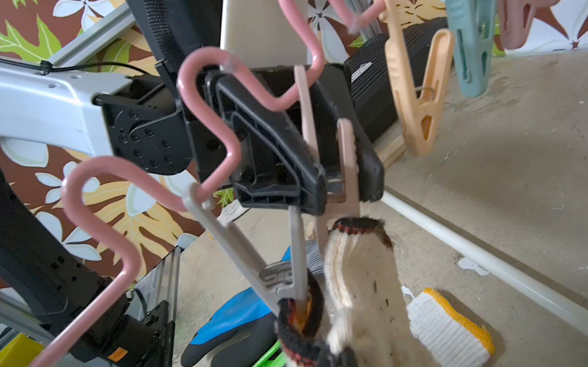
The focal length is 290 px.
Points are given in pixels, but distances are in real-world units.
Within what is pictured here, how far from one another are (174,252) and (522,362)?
2.485ft

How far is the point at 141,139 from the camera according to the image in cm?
25.3

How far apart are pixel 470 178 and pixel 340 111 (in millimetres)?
272

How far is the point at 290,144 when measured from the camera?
0.385 feet

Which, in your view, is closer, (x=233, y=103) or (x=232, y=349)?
(x=233, y=103)

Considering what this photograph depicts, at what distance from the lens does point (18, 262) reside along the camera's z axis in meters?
0.39

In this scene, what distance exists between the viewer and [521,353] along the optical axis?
0.19 meters

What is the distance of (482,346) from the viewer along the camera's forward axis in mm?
199

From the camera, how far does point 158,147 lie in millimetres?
254

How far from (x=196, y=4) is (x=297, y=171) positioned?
147 mm

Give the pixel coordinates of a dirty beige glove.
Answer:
[363, 287]

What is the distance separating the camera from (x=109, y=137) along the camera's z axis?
26.2cm

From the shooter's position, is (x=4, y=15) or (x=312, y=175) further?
(x=4, y=15)

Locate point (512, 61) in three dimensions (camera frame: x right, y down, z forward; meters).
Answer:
(0.353, -0.184, 0.437)

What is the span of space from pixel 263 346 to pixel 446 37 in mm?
321

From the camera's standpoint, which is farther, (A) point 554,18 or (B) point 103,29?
(B) point 103,29

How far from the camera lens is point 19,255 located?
389 mm

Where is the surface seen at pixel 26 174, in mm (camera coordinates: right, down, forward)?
(-531, -14, 676)
